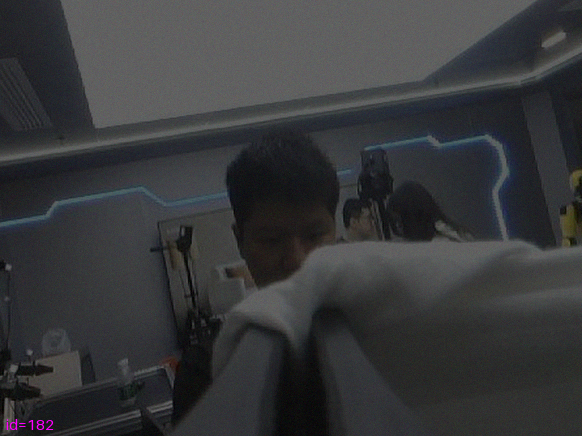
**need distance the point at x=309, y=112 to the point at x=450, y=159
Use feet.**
4.5ft

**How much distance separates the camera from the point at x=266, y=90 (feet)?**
16.7ft

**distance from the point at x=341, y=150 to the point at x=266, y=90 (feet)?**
3.3ft

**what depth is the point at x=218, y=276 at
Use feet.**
17.5ft

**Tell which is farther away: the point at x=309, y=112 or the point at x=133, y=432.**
the point at x=309, y=112

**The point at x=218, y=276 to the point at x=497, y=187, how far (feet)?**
8.7ft

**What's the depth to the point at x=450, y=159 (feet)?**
19.4ft

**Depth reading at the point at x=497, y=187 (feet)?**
19.3ft

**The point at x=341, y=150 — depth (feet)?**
18.9ft

